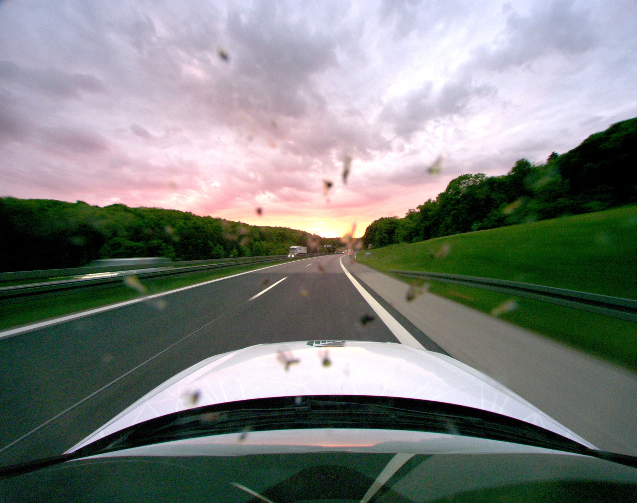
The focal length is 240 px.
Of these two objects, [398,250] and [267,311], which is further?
[398,250]

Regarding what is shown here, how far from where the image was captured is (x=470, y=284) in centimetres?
686

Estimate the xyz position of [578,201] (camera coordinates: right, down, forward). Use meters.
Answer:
(61.24, -11.50, 57.18)

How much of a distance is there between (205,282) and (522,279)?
1405cm

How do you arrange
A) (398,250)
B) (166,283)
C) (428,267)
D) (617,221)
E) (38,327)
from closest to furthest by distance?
(38,327)
(617,221)
(166,283)
(428,267)
(398,250)

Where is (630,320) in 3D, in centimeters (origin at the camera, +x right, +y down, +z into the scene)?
(417, 94, 323)

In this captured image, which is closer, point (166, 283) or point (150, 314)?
point (150, 314)

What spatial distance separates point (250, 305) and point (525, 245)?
10765 mm

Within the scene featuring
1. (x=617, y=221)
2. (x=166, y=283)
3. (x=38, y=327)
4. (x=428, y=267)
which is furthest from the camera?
(x=428, y=267)

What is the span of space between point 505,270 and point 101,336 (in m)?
11.8

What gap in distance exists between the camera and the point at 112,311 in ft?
22.0

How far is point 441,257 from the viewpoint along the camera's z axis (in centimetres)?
1461

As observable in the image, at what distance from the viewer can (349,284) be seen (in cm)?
1142

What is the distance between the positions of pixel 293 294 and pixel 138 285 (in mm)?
5986

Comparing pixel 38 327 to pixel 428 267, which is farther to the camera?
pixel 428 267

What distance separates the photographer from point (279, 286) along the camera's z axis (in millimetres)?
11199

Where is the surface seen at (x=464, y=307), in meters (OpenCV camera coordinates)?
(3.67, 1.48, 6.17)

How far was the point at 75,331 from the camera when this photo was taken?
4.96m

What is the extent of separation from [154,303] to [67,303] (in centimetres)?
219

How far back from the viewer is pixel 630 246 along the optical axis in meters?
6.39

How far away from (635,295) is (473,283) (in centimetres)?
294

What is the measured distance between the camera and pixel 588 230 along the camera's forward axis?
819 cm

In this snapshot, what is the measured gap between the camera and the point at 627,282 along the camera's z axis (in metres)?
5.49
